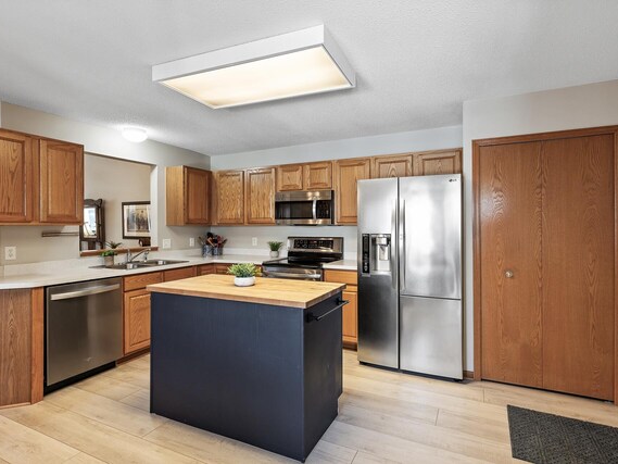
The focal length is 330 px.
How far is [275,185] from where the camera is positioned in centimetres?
455

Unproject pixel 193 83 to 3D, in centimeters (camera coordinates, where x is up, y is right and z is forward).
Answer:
(105, -81, 240)

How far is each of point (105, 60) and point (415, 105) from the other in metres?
2.50

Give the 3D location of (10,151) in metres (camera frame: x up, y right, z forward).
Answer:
(0.66, -2.44, 2.84)

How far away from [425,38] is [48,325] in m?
3.49

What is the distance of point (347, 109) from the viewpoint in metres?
3.20

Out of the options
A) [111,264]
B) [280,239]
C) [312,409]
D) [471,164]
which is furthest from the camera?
[280,239]

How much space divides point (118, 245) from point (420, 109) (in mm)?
3799

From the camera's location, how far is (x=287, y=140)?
14.5 ft

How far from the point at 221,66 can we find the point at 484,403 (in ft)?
10.1

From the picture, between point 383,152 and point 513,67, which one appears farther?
point 383,152

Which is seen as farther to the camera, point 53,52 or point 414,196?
point 414,196

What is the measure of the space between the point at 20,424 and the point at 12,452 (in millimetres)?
373

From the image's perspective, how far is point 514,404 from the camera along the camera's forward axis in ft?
8.29

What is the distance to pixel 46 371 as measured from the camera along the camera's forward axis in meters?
2.78

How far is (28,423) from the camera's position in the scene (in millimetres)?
2416

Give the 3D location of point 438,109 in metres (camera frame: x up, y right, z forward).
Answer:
(1.19, 1.26, 3.19)

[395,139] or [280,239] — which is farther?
[280,239]

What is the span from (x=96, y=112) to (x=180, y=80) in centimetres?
153

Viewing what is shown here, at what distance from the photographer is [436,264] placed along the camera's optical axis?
3.00 meters

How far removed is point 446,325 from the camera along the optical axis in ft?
9.72

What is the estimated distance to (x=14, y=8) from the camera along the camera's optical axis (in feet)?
5.83

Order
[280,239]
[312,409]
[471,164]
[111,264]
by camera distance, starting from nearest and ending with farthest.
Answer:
[312,409] < [471,164] < [111,264] < [280,239]
